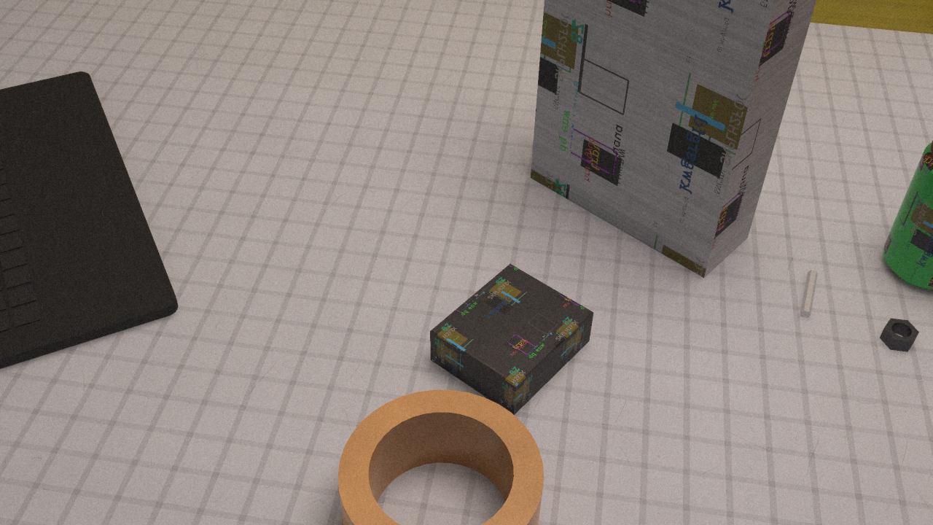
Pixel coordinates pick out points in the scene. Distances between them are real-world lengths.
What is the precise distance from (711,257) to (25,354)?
45.3 cm

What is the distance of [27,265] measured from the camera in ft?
2.21

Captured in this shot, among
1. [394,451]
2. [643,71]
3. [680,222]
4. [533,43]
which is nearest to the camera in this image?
[394,451]

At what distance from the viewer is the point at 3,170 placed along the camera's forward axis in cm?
74.4

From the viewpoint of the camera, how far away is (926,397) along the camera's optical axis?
24.40 inches

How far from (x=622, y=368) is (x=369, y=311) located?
172 mm

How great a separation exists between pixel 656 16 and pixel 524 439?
0.884 feet

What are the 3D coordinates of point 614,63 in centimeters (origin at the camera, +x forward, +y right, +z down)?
(64.8, 9.7, -13.0)

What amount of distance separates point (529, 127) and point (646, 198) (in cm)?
16.0

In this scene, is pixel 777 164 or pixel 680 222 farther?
pixel 777 164

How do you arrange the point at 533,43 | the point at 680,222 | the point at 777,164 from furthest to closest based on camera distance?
the point at 533,43
the point at 777,164
the point at 680,222

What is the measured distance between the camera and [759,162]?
0.66m

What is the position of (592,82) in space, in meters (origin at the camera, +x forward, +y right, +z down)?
(0.670, 0.086, -0.122)

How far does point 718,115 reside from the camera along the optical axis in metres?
0.61

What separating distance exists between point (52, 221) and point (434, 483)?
346 millimetres

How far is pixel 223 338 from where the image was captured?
645 mm

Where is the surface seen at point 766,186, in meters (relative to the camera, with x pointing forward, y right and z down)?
(0.767, 0.232, -0.059)

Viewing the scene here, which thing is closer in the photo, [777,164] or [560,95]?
[560,95]

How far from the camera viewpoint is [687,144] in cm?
64.0

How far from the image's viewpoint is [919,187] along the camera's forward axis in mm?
650

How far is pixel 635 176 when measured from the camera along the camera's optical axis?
687 millimetres

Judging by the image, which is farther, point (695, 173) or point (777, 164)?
point (777, 164)

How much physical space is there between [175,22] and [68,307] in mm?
379
